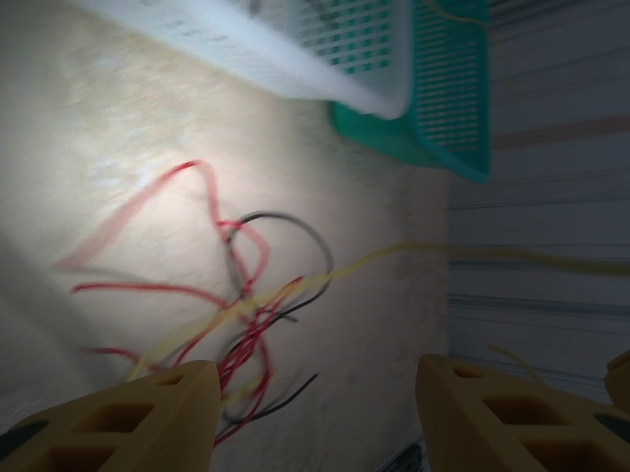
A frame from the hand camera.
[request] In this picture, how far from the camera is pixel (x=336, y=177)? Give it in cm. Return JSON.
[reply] {"result_cm": 41.3}
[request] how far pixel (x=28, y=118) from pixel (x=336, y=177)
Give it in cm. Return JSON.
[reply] {"result_cm": 27.9}
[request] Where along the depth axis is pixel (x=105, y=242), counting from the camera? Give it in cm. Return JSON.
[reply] {"result_cm": 22.2}
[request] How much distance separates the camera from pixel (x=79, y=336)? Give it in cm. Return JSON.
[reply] {"result_cm": 20.9}
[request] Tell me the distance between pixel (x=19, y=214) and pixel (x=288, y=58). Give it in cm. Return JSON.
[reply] {"result_cm": 15.5}
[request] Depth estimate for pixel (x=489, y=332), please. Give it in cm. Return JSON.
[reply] {"result_cm": 70.3}
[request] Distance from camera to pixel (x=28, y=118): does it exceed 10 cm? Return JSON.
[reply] {"result": true}
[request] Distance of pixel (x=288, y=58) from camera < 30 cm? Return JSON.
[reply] {"result": true}
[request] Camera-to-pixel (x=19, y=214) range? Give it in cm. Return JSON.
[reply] {"result_cm": 18.9}
